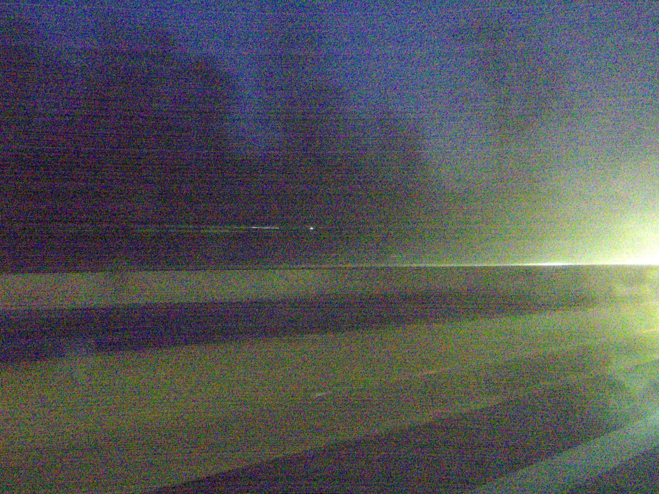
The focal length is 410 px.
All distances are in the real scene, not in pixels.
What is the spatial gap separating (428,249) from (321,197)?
12045mm

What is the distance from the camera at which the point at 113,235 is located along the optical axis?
28709 mm

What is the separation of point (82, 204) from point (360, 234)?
23.7 metres

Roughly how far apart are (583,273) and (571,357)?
12.3 ft

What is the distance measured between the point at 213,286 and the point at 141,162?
29096mm

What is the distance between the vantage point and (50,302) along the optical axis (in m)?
3.77

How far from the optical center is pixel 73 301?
3.89 metres

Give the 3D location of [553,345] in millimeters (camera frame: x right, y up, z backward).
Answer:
(2762, -1169, -5127)

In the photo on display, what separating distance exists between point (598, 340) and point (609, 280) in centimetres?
281

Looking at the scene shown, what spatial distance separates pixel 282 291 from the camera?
514 centimetres

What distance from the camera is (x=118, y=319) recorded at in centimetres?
409

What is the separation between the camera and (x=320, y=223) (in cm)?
4228

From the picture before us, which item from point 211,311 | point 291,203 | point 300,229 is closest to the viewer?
point 211,311

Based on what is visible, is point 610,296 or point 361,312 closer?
point 361,312

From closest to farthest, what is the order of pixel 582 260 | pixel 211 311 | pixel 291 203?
pixel 211 311, pixel 582 260, pixel 291 203

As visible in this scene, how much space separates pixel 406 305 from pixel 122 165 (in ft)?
95.0

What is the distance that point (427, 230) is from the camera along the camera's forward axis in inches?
1940

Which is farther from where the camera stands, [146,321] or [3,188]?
[3,188]

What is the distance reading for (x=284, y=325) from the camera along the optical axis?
5.08 metres

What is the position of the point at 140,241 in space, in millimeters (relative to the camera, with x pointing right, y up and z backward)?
(-14661, 451, -30801)

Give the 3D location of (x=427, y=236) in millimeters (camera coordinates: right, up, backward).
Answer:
(11593, 1202, -48850)

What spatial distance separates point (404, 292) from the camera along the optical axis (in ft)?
20.4
